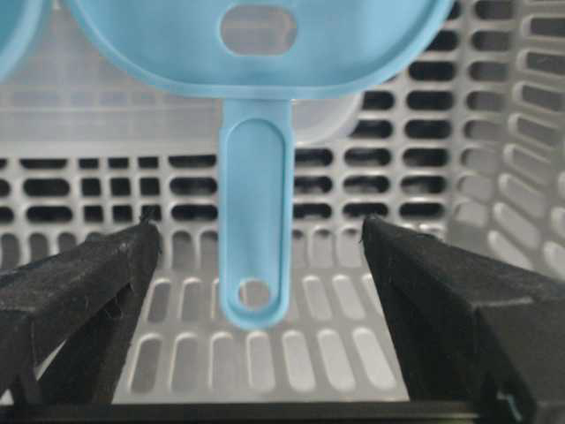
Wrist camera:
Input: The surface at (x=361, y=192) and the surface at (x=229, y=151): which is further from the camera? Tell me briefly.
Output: The surface at (x=361, y=192), it's more distant.
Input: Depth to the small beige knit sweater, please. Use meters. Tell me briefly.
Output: I don't see the small beige knit sweater anywhere in the frame.
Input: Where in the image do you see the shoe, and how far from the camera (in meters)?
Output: The camera can't see the shoe from here.
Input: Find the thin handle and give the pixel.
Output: (x=255, y=220)
